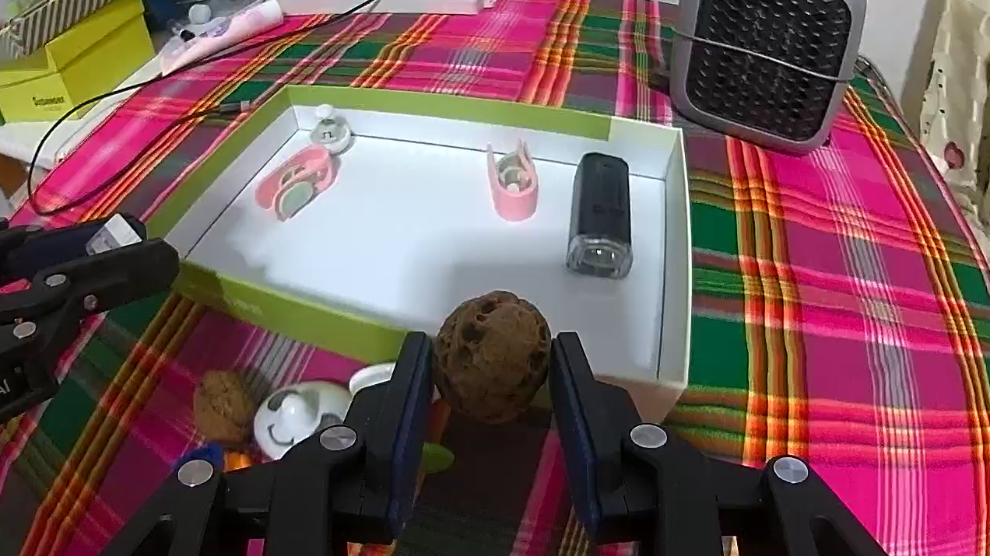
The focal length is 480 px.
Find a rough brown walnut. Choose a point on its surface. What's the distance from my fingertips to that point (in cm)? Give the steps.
Where the fingertips would meet: at (490, 358), depth ≈ 12.9 cm
Rough brown walnut: at (493, 355), depth ≈ 10.4 cm
Forward = object depth − fingertip depth = 10.4 − 12.9 = -2.5 cm
Right of the fingertips ≈ 0.0 cm
Down from the fingertips ≈ -0.8 cm
Straight-line distance = √(forward² + right² + down²) = √((-2.5)² + 0.0² + (-0.8)²) = 2.6 cm
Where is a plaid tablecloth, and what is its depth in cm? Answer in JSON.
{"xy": [840, 327], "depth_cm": 17.7}
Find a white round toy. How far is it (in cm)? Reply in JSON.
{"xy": [293, 417], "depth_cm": 13.9}
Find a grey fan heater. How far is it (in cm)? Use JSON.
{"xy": [765, 30], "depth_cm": 22.4}
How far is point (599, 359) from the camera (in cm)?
17.9
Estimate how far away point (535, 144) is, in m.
0.259
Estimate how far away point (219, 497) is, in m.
0.061
